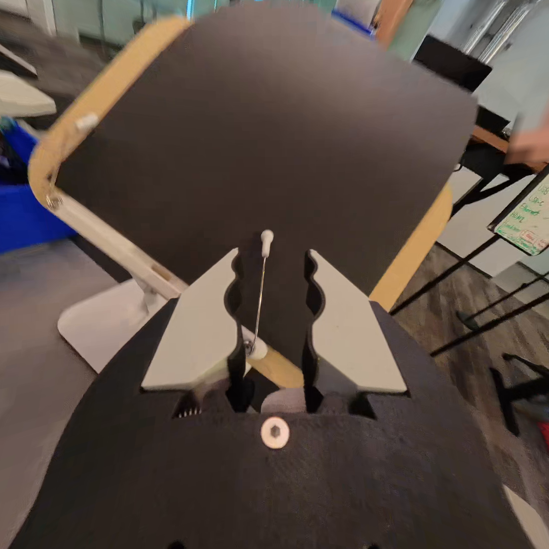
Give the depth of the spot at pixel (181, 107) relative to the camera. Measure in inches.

8.8 in

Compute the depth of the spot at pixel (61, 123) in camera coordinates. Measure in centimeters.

21.3 cm

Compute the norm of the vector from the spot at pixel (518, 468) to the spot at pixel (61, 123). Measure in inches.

94.6 in

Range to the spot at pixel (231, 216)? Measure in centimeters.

20.2 cm

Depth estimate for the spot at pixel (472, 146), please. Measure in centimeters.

105.6 cm

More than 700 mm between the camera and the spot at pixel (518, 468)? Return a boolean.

True

